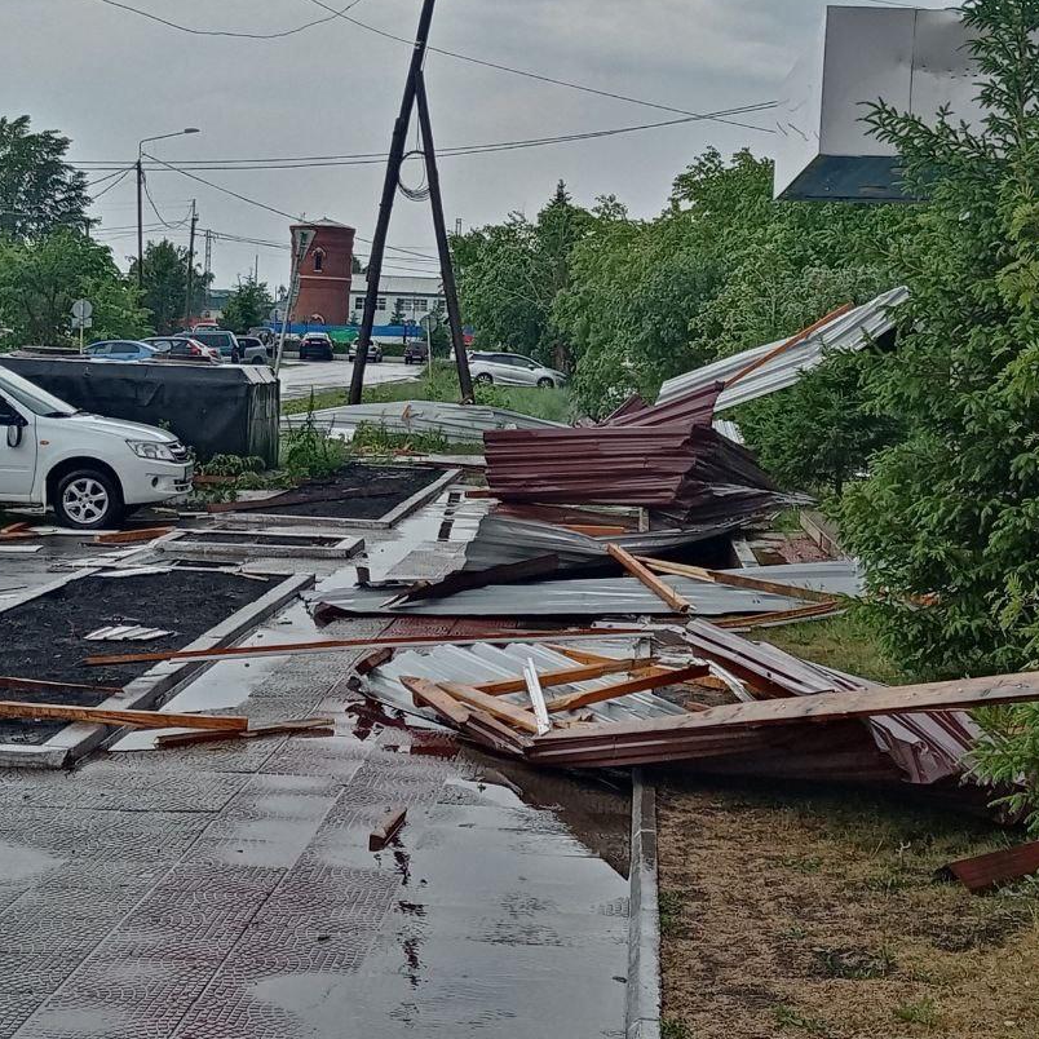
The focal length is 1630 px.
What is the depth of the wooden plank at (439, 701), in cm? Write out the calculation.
Edges: (401, 678), (468, 720)
True size ≈ 43.9 cm
Size in pixels = √((468 - 401)² + (720 - 678)²) = 79 px
Depth = focal length · true size / size in pixels = 1630 · 43.9 / 79 = 905.8 cm
